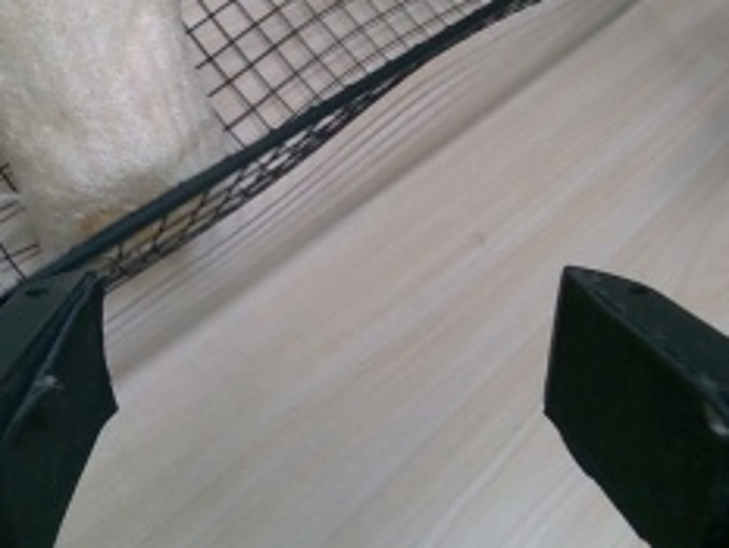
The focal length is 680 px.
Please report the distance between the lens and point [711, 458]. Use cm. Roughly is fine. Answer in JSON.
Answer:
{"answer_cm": 7}
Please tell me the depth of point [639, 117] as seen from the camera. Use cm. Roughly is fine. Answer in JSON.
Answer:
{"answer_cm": 34}
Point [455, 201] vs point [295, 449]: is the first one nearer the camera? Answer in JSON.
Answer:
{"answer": false}
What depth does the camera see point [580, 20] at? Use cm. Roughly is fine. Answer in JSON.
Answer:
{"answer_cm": 35}
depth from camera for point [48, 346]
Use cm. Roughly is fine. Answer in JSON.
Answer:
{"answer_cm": 8}
